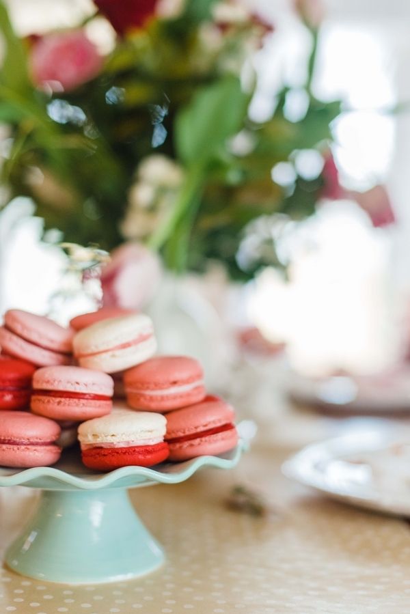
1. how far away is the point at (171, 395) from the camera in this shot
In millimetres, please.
roughly 636 mm
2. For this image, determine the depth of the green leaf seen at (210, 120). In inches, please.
roughly 36.0 in
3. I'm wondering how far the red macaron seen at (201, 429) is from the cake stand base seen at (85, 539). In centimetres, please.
roughly 9.3 cm
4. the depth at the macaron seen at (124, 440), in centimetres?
roughly 59.5 cm
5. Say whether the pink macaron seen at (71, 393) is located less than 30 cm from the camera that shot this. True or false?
false
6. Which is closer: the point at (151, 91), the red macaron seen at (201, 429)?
the red macaron seen at (201, 429)
